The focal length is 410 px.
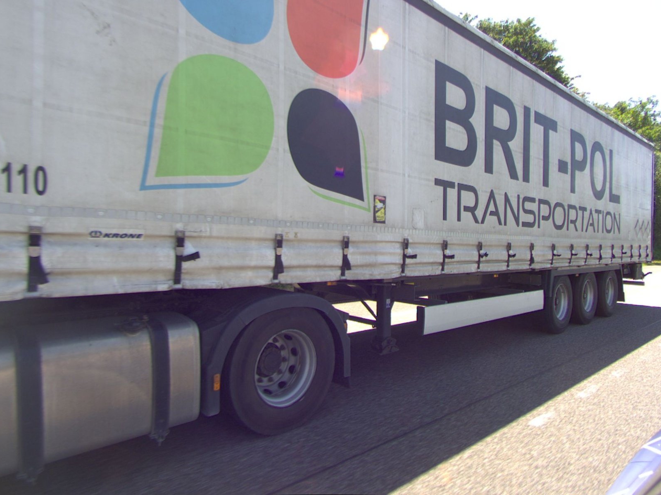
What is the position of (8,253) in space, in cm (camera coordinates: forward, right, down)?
(205, -161, 3)

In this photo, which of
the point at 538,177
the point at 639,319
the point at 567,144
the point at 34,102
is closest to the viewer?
the point at 34,102

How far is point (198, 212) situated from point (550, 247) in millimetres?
5633

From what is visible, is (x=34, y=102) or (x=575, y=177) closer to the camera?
(x=34, y=102)

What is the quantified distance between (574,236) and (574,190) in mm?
742

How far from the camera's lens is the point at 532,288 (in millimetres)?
6172

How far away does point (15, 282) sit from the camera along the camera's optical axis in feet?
6.76

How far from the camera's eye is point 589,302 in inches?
301

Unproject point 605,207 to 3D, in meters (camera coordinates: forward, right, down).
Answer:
(7.86, 5.25, -0.74)

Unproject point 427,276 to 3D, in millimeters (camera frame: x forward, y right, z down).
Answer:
(4521, 1068, 308)

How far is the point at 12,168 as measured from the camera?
223 centimetres

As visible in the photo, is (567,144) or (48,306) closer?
(48,306)

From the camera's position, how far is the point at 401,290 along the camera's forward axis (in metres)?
4.83

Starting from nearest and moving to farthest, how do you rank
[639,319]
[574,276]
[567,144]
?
[567,144] → [574,276] → [639,319]

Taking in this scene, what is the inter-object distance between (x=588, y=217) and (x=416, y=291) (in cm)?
437

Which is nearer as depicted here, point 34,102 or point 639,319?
point 34,102

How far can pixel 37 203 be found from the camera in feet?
6.91

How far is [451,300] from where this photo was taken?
8.35 meters

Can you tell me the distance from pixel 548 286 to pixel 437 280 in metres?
2.42

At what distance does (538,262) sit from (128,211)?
568cm

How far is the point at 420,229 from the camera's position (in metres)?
4.14

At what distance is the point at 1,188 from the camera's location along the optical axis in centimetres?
203

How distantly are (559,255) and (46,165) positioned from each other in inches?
265
